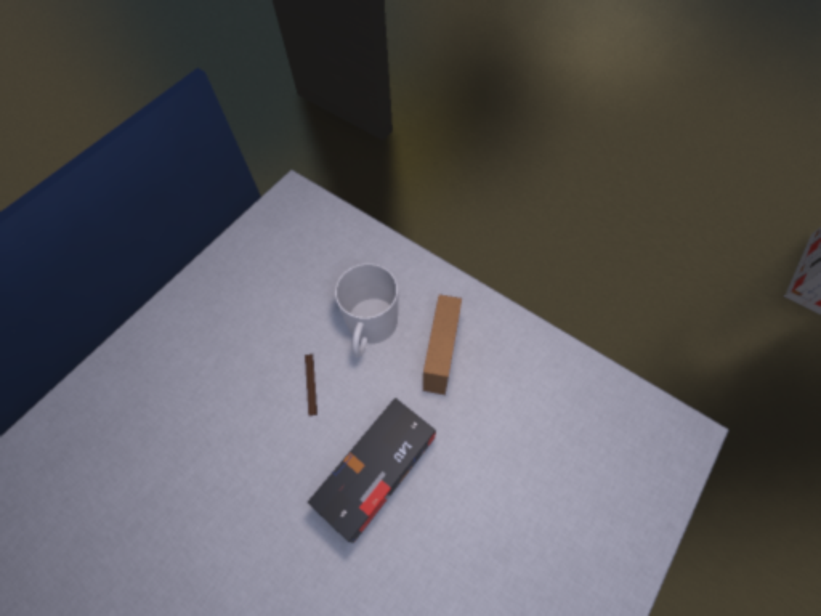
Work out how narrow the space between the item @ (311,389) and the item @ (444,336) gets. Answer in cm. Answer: Approximately 16 centimeters.
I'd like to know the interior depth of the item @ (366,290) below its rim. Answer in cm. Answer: Approximately 10 centimeters.
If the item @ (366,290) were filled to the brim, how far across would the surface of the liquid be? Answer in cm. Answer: Approximately 8 centimeters.
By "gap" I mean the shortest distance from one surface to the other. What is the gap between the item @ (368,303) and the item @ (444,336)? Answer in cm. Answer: Approximately 6 centimeters.
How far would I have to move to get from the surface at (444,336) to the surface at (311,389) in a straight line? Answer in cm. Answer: Approximately 22 centimeters.
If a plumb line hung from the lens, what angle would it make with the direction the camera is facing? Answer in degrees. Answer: Approximately 27°.
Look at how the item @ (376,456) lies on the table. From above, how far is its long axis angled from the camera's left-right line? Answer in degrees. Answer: Approximately 51°.
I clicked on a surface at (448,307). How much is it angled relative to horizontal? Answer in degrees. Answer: Approximately 0°.
